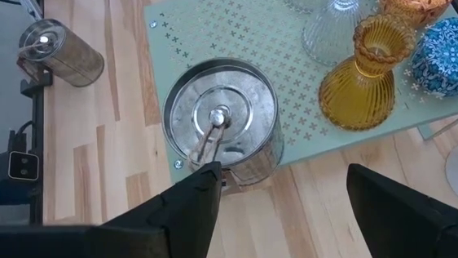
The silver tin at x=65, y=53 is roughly sixty-six millimetres across.
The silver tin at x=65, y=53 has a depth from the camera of four hundred three millimetres.
